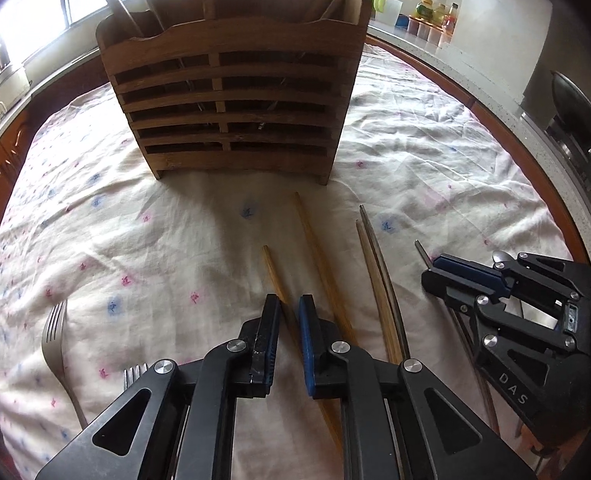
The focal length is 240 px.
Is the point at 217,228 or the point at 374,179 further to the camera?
the point at 374,179

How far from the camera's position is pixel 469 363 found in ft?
0.368

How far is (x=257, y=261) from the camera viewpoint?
137 millimetres

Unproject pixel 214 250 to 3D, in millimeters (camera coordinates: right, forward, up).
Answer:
(-49, 138, -6)

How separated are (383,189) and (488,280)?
10.7cm

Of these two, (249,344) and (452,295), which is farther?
(452,295)

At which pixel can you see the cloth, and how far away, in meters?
(125,240), 0.135 meters

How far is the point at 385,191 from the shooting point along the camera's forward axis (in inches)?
6.96

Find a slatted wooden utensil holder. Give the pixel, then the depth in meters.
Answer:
[232, 101], 0.117 meters

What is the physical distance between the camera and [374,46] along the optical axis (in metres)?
0.389

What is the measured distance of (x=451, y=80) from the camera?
36.0 centimetres

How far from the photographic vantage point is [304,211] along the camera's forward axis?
6.19 inches

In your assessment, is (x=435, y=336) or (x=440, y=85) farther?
(x=440, y=85)

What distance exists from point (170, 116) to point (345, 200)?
0.133 meters

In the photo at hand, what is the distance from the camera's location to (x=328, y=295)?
13.1cm

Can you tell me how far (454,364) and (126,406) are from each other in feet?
0.558

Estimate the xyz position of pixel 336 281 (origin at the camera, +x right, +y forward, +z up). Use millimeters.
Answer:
(24, 136, -24)

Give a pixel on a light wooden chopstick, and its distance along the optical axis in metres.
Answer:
[273, 270], 0.134 metres

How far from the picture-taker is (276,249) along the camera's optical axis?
0.142m

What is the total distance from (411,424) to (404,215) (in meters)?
0.149
